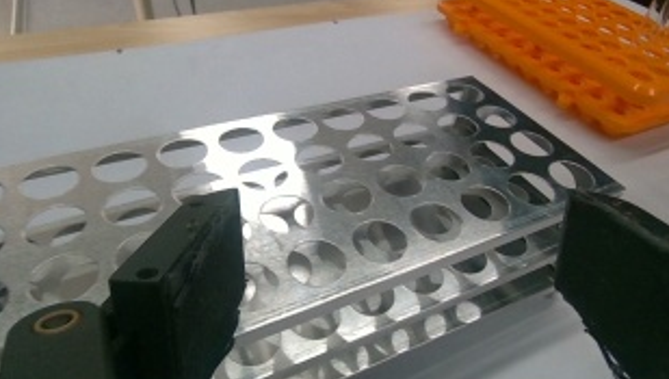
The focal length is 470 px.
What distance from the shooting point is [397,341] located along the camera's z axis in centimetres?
19.3

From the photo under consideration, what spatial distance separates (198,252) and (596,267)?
2.85 inches

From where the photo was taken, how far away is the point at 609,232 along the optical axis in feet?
0.271

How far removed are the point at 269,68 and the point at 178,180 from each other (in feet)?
0.781

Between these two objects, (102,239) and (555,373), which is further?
(555,373)

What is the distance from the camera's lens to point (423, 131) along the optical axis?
20.8cm

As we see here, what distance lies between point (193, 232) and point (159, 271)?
1.3 cm

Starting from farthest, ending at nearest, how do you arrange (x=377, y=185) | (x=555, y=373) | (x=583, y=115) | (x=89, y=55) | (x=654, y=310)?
(x=89, y=55), (x=583, y=115), (x=555, y=373), (x=377, y=185), (x=654, y=310)

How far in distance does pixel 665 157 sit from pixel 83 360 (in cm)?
39.1

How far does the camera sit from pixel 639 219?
7.9cm

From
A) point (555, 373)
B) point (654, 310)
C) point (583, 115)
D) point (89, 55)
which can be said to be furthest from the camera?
point (89, 55)

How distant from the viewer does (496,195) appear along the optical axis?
18.0 cm

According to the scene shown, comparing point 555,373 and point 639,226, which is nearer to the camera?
point 639,226

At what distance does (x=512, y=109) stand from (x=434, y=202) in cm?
8.7

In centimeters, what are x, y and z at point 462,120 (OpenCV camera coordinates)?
(6.0, -3.2, 21.9)

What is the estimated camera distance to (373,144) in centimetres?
19.8

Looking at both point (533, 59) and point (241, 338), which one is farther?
point (533, 59)

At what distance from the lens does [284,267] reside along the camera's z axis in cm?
14.6

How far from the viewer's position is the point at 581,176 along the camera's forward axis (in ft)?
0.633

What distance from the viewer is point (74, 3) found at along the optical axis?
7.044ft

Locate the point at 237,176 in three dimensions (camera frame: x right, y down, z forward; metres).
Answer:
(-0.036, -0.005, 0.176)

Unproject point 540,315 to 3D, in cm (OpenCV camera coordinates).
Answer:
(10.2, 6.2, 22.6)

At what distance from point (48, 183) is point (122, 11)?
222.8 centimetres
